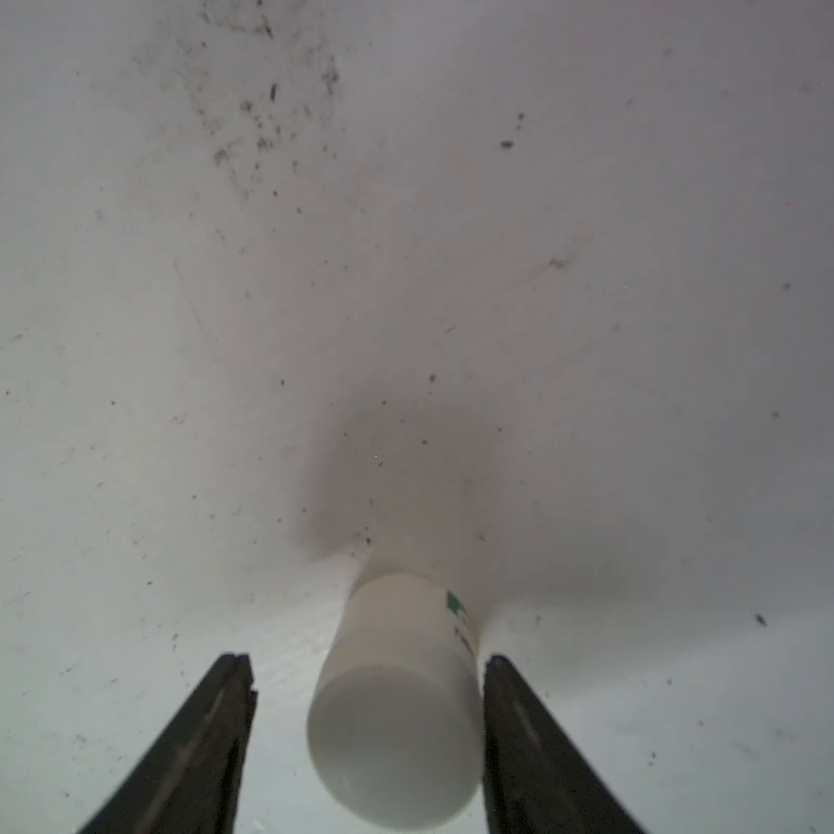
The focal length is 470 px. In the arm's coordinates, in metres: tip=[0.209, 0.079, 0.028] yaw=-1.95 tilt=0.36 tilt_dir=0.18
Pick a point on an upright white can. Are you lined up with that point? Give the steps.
Upright white can: at (395, 721)
Going straight down, the gripper lands at: (356, 680)
Offset right in the image: about 0.010 m
Offset up in the image: about 0.003 m
Image right, in the arm's axes = (cos(yaw), sin(yaw)) = (cos(-1.95), sin(-1.95)) = (-0.370, -0.929)
Image up, in the arm's axes = (-sin(yaw), cos(yaw)) = (0.929, -0.370)
Move = offset right * image right + offset up * image up = 0.010 * (-0.370, -0.929) + 0.003 * (0.929, -0.370) = (-0.001, -0.010) m
New position = tip + move = (0.209, 0.079) + (-0.001, -0.010) = (0.208, 0.069) m
Length of the move = sqrt((-0.001)^2 + (-0.010)^2) = 0.010 m
Lined up (within 0.02 m)? 0.010 < 0.02, so yes
